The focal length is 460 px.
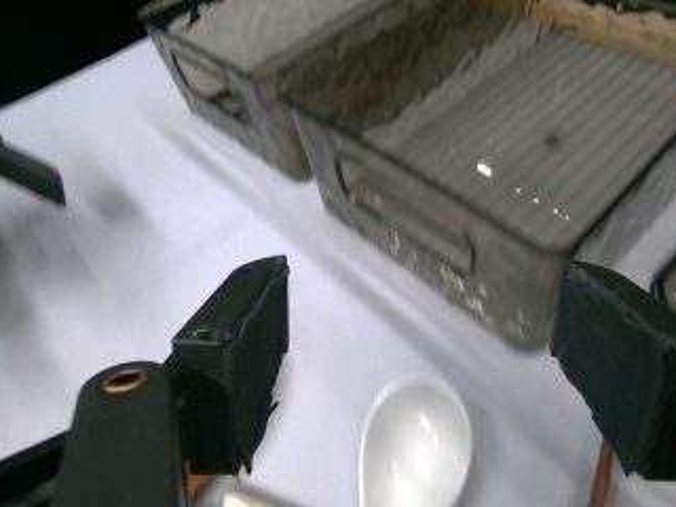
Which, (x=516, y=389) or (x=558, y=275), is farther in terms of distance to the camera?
(x=516, y=389)

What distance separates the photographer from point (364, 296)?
236 millimetres

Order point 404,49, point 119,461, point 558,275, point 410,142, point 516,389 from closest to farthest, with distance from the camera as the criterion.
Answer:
point 119,461 < point 558,275 < point 516,389 < point 404,49 < point 410,142

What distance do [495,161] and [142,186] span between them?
9.51 inches

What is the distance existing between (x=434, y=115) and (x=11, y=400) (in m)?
0.29

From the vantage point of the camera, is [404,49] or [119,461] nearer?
[119,461]

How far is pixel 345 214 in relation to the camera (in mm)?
257

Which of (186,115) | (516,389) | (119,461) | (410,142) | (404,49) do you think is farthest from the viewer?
(186,115)

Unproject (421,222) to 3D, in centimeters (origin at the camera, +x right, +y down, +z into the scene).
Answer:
(3.7, -1.3, 19.9)

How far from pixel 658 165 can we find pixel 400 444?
141 mm

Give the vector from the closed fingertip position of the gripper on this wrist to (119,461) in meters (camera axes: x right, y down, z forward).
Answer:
(-0.042, 0.016, -0.060)

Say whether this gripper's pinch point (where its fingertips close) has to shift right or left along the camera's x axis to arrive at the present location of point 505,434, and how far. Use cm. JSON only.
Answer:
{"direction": "right", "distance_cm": 5.0}

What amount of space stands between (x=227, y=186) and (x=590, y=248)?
9.22 inches

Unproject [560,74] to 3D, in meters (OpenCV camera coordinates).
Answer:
(0.158, -0.127, 0.312)

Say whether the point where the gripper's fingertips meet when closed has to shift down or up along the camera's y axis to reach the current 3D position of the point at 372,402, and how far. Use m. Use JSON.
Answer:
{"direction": "down", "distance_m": 0.059}

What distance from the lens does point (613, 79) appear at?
298 millimetres

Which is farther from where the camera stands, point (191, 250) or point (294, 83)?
point (191, 250)

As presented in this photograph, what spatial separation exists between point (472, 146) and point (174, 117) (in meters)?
0.24

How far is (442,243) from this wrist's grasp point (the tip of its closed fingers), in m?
0.09

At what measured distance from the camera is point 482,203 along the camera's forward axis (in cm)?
25.5

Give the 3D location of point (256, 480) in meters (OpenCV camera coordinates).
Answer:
(-0.033, 0.094, 0.193)

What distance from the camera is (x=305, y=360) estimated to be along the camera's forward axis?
0.22m

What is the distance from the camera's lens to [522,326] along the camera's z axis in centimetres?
18.4

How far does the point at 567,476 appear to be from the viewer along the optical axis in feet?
0.55

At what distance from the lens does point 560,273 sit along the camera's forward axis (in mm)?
151

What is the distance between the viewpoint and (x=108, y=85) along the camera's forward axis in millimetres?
441

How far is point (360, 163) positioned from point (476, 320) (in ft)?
0.30
